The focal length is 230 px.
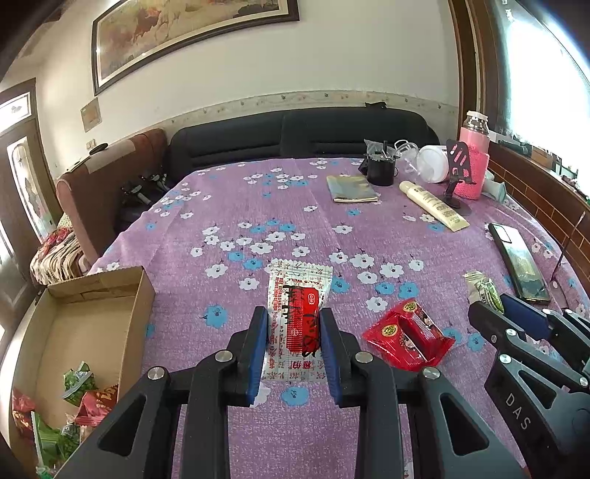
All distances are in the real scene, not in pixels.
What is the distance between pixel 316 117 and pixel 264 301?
52.88 inches

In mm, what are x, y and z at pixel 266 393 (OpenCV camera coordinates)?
(-19, 105, 147)

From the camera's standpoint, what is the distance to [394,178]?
439 mm

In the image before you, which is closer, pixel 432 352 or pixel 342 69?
pixel 432 352

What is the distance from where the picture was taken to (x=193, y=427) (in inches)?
1.69

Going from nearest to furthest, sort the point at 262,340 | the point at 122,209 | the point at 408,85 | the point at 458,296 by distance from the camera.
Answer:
the point at 262,340 < the point at 458,296 < the point at 122,209 < the point at 408,85

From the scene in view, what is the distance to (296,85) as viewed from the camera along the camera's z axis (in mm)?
1234

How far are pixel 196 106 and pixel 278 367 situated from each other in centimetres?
182.8

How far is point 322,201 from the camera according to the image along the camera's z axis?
0.369 m

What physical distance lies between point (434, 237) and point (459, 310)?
12.3 centimetres

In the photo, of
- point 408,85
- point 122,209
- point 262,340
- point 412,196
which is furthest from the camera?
point 408,85

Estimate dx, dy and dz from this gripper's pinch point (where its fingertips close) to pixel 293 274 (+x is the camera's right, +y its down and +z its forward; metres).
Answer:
(0.001, -0.023, 0.005)

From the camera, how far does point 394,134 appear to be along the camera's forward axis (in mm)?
1183

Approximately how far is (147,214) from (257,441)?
447mm

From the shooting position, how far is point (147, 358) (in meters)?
0.167

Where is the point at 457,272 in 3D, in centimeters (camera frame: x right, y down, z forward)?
(19.9, 2.2, 21.8)

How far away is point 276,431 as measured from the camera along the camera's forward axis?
0.401 feet

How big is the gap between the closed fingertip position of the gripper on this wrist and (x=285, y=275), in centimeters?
2.2

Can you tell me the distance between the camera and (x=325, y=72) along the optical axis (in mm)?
1161

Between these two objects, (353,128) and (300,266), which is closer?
(300,266)

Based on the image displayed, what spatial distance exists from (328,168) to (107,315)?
19.95 inches

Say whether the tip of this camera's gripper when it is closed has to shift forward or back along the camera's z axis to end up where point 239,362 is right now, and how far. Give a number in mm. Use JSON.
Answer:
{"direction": "back", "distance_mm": 56}

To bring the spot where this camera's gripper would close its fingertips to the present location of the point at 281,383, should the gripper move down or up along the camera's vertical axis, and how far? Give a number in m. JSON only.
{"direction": "down", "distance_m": 0.064}

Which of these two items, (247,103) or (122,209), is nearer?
(122,209)

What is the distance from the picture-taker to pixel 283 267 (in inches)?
5.45

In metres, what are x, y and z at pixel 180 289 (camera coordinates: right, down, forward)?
(-0.128, 0.041, 0.237)

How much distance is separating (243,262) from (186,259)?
0.271 ft
